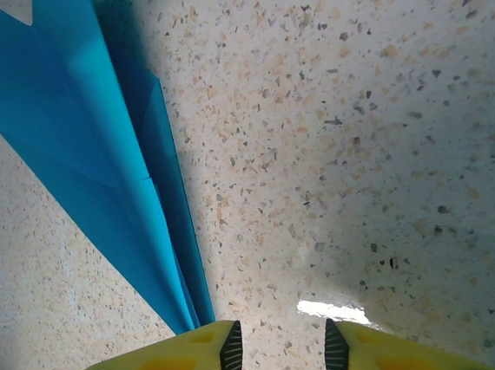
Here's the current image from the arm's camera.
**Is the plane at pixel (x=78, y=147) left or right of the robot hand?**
left

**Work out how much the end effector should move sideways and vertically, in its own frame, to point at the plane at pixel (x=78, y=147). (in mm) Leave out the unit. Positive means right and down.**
(-92, -31)

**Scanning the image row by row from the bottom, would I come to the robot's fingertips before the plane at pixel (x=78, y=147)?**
yes

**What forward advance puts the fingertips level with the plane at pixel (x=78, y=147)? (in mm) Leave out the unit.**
80

